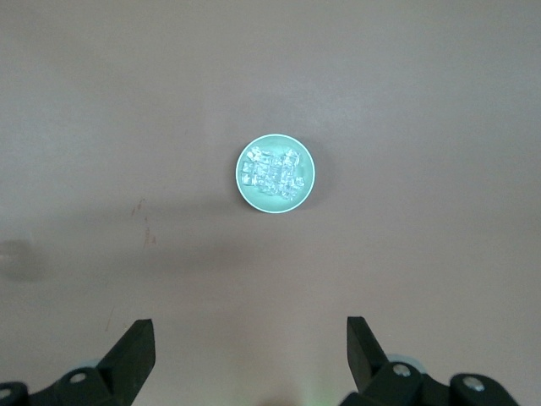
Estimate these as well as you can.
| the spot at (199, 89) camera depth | 58.1cm |
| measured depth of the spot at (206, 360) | 67.4cm |
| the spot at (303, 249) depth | 63.6cm |
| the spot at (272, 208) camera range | 57.6cm |
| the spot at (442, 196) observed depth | 62.4cm |
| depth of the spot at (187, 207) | 61.7cm |
